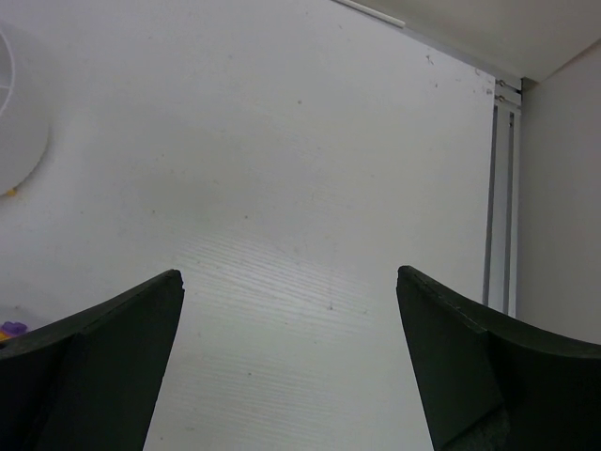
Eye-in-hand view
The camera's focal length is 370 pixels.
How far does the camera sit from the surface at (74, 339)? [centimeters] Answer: 8.1 centimeters or so.
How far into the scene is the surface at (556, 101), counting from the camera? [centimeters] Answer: It's 52.5 centimeters away.
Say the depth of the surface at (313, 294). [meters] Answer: I'd estimate 0.368 meters.
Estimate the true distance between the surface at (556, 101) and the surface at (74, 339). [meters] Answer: It comes to 0.641 meters.
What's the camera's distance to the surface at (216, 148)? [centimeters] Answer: 38.2 centimeters or so.
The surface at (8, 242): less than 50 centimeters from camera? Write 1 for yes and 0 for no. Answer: 1
